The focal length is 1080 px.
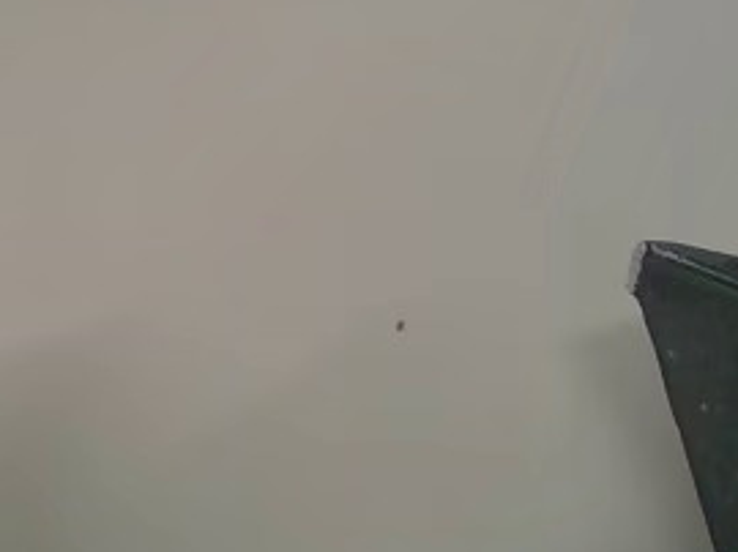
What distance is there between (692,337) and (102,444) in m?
0.058

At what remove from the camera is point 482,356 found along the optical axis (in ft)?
0.394

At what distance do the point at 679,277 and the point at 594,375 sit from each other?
22 mm

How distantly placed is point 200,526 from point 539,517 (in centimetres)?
3.2

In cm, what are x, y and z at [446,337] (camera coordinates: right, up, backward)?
(0.8, -0.7, -12.2)

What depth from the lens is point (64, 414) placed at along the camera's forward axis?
11.4 cm

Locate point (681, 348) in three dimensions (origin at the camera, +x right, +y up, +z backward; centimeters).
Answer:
(2.6, -0.6, -10.0)

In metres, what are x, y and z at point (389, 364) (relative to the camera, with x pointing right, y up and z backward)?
(0.002, -0.009, -0.120)

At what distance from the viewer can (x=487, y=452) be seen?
0.370 ft

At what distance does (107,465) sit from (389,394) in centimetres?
3.0

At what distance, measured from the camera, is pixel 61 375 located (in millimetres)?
117

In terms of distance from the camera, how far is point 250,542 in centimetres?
10.6

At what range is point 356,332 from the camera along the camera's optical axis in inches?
4.82

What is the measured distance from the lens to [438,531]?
0.107m

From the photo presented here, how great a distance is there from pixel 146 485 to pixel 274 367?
0.019m

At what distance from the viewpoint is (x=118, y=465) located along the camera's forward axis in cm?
11.0

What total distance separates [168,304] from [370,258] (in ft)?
0.080

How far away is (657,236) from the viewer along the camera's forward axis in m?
0.131
